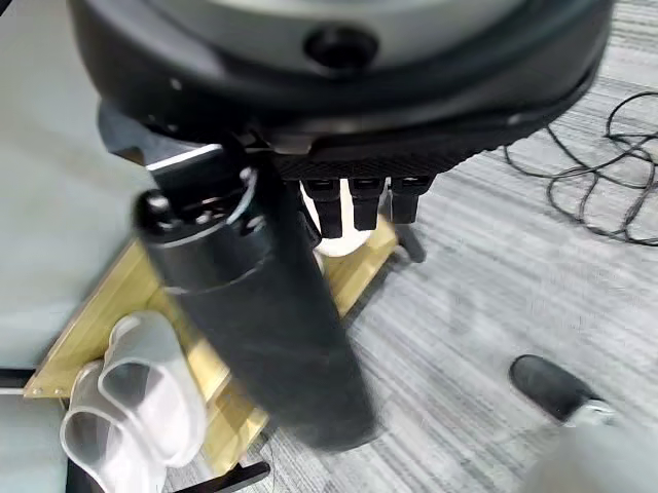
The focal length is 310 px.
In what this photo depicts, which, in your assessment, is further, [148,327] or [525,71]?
[148,327]

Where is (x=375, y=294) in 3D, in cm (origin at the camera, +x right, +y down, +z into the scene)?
(11.1, 9.1, 72.5)

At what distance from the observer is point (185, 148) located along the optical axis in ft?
0.198

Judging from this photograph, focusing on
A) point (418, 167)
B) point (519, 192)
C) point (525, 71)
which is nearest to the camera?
point (525, 71)

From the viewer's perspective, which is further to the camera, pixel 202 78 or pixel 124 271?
pixel 124 271

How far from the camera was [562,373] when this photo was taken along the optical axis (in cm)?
52.0

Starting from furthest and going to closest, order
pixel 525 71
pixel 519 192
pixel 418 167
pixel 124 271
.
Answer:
pixel 519 192
pixel 124 271
pixel 418 167
pixel 525 71

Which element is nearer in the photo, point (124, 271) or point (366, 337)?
point (124, 271)

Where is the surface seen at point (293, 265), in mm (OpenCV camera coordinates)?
(-9, 2, 76)

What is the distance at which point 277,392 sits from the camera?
9.5cm

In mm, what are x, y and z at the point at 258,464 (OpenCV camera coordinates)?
(-143, 430, 636)

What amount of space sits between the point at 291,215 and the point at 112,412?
444mm

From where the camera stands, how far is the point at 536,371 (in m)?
0.538

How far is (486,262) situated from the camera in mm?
635

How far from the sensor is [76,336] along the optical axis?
450 millimetres

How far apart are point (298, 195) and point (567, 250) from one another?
26.52 inches

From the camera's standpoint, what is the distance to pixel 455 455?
561mm

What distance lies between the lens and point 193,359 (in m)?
0.432

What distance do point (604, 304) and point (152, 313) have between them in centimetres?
74.7

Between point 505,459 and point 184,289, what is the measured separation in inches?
25.87

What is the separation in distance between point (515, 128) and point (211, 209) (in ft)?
0.199

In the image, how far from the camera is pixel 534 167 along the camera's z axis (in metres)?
0.649

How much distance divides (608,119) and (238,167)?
834 mm
